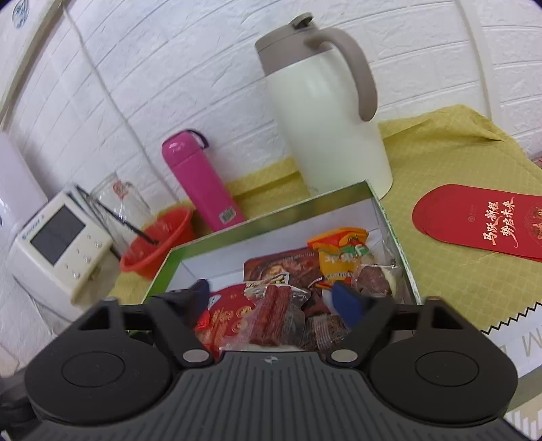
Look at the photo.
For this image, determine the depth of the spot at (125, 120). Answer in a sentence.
It's about 43.1 cm away.
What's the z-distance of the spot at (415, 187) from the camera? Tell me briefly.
Looks like 30.9 cm.
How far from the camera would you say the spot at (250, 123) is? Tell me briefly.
Around 41.4 cm.
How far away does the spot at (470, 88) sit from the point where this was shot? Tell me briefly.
Somewhere near 29.7 cm.
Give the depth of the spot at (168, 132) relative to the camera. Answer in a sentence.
It's 44.1 cm away.
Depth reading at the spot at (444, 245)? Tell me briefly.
Roughly 21.5 cm.
